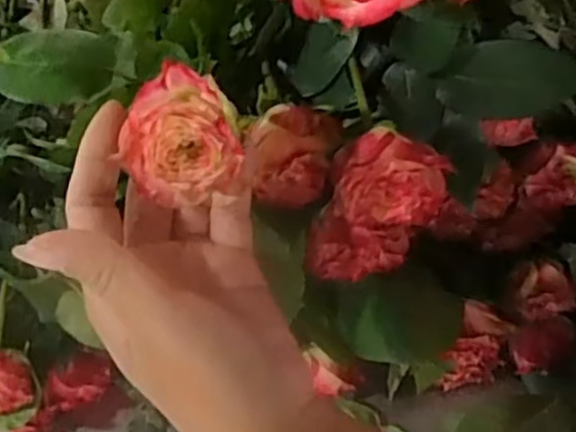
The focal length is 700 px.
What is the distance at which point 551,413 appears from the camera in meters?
0.368

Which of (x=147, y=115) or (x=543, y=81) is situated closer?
(x=147, y=115)

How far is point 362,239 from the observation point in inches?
12.09

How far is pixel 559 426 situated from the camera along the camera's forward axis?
0.365 meters

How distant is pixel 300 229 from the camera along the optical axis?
32.2 centimetres

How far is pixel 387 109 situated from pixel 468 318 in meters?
0.129

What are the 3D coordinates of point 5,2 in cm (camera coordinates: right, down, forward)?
(-21.3, -16.1, 53.7)

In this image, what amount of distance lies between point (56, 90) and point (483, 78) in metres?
0.185

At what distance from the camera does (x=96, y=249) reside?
219 mm

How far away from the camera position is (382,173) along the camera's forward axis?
0.278 m

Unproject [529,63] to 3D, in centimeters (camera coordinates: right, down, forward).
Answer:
(10.5, -6.6, 30.7)

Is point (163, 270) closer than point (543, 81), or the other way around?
point (163, 270)

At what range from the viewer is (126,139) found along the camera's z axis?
256 mm

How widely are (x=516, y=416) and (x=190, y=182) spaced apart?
231 millimetres

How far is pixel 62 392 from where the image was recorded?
15.89 inches

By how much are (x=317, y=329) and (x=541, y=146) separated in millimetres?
151

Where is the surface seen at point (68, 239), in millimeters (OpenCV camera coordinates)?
(-68, 7, 218)

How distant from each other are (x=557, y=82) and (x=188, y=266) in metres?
0.180

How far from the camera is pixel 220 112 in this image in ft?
0.821

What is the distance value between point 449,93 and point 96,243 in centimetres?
18.3
